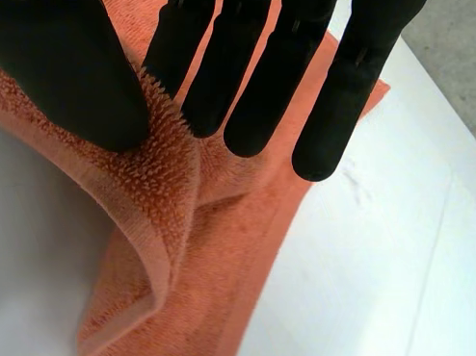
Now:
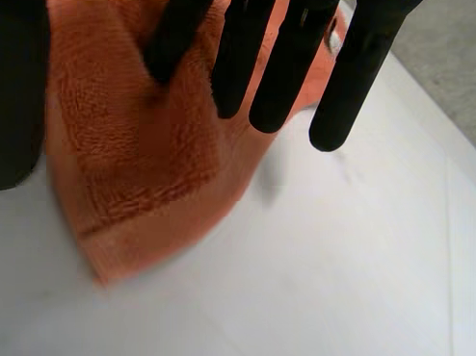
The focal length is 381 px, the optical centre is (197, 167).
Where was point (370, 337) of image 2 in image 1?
[355, 310]
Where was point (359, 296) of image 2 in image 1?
[352, 284]
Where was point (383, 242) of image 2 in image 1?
[378, 248]
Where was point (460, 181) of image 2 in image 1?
[461, 195]
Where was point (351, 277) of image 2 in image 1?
[348, 271]
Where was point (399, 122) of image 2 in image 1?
[414, 144]
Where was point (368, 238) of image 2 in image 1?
[366, 244]
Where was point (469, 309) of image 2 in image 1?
[437, 299]
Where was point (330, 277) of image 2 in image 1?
[334, 271]
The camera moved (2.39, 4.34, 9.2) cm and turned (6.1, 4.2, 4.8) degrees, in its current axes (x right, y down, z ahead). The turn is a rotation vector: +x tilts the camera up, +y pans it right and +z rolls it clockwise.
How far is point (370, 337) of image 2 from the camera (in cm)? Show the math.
In image 1: (355, 310)
Lens distortion: small
Without the rotation = (355, 310) rotated by (-6.1, -4.2, -4.8) degrees = (343, 340)
Parallax in x = 343 − 370 = -27 px
Pixels from centre = 343 − 197 = 146 px
Depth = (focal length × move right − pixels from centre × move ahead) ÷ parallax = (381 × 2.39 − 146 × 9.2) ÷ (-27) = (910.59 − 1343.2) ÷ (-27) = -432.61 ÷ (-27) = 16.0 cm
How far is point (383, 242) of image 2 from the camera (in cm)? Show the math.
In image 1: (378, 248)
Lens distortion: small
Without the rotation = (378, 248) rotated by (-6.1, -4.2, -4.8) degrees = (357, 274)
Parallax in y = 274 − 242 = 32 px
Pixels from centre = 274 − 167 = 107 px
Depth = (focal length × move down − pixels from centre × move ahead) ÷ parallax = (381 × 4.34 − 107 × 9.2) ÷ 32 = (1653.54 − 984.4) ÷ 32 = 669.14 ÷ 32 = 20.9 cm
